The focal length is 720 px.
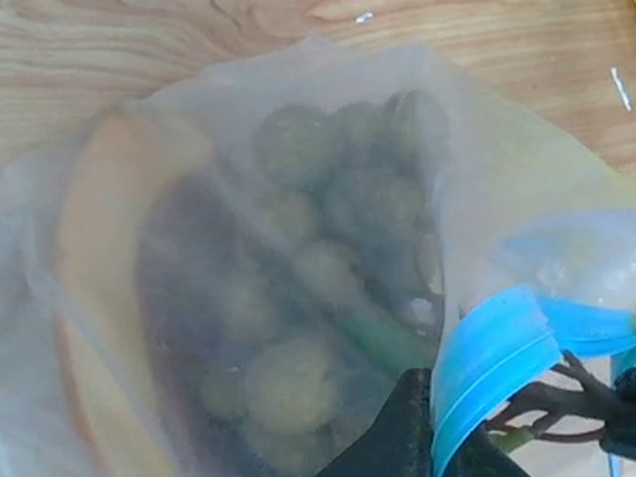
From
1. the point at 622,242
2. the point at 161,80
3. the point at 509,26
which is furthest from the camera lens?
the point at 509,26

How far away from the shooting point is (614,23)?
40.0cm

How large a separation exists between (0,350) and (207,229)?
0.096 meters

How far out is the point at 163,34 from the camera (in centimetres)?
33.4

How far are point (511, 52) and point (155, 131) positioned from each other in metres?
0.186

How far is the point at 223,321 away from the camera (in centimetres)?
32.5

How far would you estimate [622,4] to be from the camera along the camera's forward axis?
0.402m

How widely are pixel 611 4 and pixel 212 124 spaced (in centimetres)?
23.5

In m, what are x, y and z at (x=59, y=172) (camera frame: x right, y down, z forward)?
(-0.105, -0.026, 0.321)

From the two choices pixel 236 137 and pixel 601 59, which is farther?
pixel 601 59

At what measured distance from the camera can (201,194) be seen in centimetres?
33.7

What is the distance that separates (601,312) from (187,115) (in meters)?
0.234

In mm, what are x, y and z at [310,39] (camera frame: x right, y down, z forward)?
(-2, -93, 352)

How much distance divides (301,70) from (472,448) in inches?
10.73

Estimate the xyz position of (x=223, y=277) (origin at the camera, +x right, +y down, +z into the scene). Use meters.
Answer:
(-0.040, 0.018, 0.327)

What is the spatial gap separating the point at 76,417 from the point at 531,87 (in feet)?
0.902

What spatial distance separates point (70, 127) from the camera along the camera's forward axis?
32.2cm

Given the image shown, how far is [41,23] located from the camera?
322 mm

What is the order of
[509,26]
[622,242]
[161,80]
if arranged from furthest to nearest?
[509,26] > [161,80] > [622,242]

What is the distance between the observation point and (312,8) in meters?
0.353

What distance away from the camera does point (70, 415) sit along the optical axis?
1.042 ft

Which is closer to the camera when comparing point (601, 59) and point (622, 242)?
point (622, 242)

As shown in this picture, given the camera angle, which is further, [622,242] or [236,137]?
[236,137]
